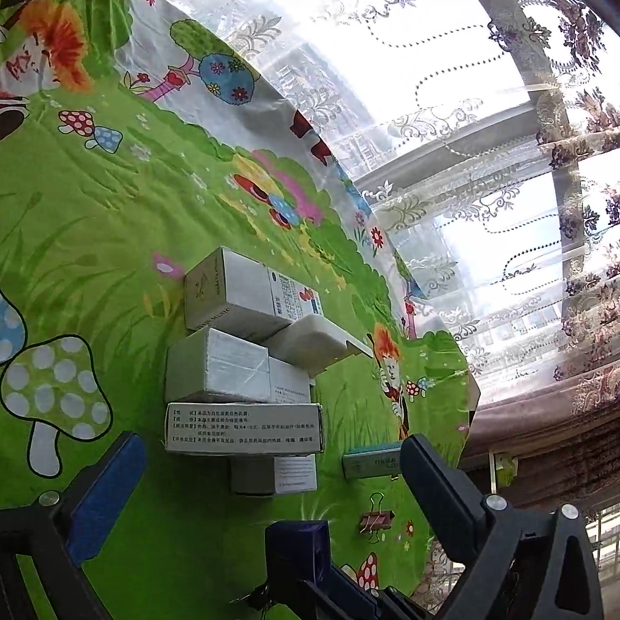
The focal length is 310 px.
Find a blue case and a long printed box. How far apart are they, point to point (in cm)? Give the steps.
Blue case: at (297, 544), depth ≈ 12.8 cm
Long printed box: at (241, 428), depth ≈ 13.5 cm
Difference in the image plane ≈ 6.5 cm
Depth difference = 13.5 - 12.8 = 0.7 cm
Straight-line distance = √(difference in the image plane² + depth difference²) = √(6.5² + 0.7²) = 6.5 cm
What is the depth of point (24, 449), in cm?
9.5
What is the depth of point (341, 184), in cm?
47.8
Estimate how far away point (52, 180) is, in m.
0.137
